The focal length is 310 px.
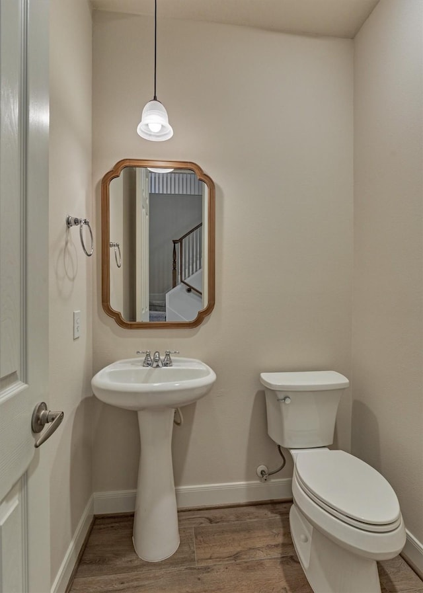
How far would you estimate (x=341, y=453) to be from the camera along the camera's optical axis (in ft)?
4.95

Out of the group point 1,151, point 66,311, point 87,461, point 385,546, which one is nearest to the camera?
point 1,151

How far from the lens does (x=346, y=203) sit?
1904 millimetres

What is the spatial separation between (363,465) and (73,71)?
2.16 m

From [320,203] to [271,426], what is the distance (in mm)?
1313

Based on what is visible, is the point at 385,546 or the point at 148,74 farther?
the point at 148,74

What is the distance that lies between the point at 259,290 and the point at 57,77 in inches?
52.8

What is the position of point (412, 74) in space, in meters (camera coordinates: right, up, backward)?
(0.94, 1.04, -1.47)

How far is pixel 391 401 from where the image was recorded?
62.4 inches

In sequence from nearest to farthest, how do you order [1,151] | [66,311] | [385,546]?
[1,151], [385,546], [66,311]

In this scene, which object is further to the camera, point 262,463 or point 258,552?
point 262,463

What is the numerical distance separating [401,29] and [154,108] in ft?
4.15

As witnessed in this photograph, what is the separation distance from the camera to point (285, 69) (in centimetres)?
183

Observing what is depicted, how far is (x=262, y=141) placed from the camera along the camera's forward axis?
5.98ft

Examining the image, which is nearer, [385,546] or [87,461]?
[385,546]

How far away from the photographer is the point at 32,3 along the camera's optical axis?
639 millimetres

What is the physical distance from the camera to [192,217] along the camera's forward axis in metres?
1.74

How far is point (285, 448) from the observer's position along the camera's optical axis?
183 centimetres

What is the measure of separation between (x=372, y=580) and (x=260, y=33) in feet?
8.70

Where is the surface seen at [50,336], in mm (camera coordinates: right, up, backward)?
(-590, -145, -1154)

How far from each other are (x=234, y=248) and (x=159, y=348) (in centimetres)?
71

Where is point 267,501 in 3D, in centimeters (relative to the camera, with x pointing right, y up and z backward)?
(33, -119, -183)

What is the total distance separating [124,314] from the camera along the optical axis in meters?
1.74
